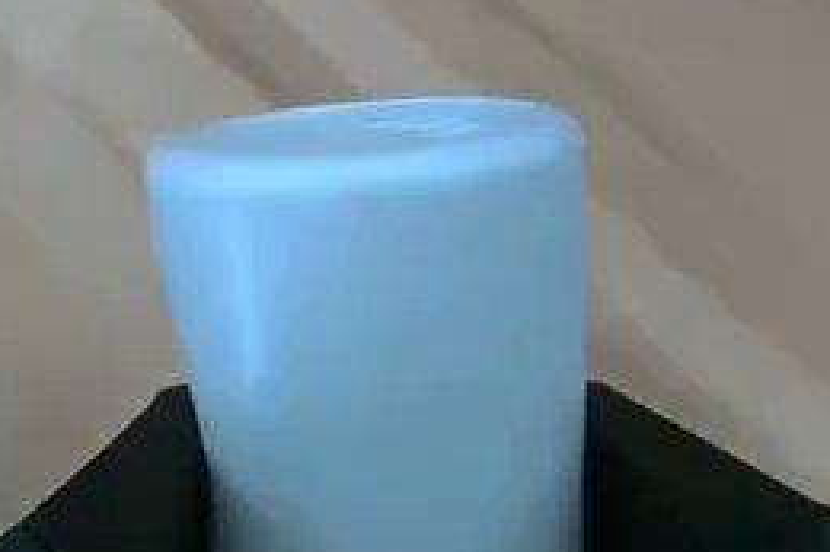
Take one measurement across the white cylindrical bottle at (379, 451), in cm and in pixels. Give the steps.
Actual span ≈ 3.3 cm
Endpoints: (209, 451), (579, 451)
Span in pixels = 579 - 209 = 370 px
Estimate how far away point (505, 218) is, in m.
0.083
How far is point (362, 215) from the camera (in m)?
0.081
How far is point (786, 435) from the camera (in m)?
0.293
